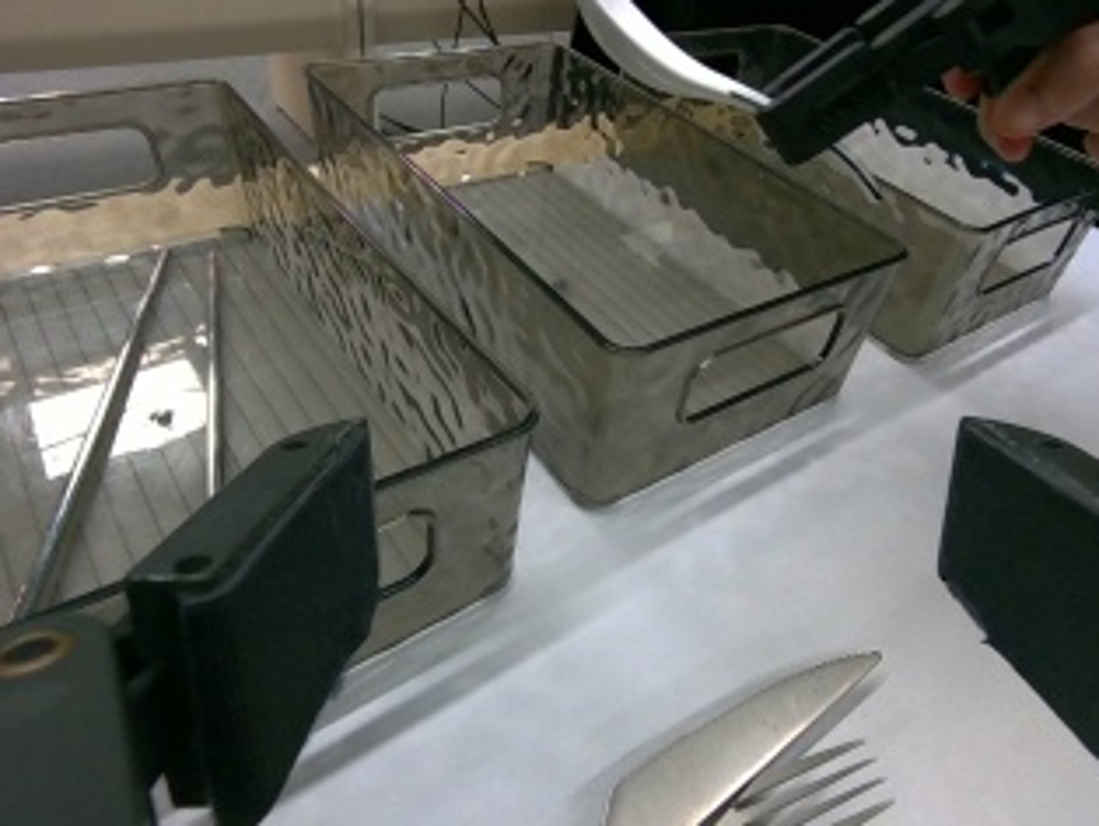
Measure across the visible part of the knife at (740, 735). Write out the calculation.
Physical size ≈ 2.0 cm
Edge pixels: (724, 711), (765, 772)
Size in pixels = √((765 − 724)² + (772 − 711)²) = 73 px
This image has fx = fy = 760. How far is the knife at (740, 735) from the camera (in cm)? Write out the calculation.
Depth = focal length × physical size / size in pixels = 760 × 2.0 / 73 = 20.8 cm
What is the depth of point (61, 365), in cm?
29.9
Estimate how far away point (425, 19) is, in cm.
159.2
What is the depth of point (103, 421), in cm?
27.8
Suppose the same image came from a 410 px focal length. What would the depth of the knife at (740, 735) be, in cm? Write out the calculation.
Depth = focal length × physical size / size in pixels = 410 × 2.0 / 73 = 11.2 cm
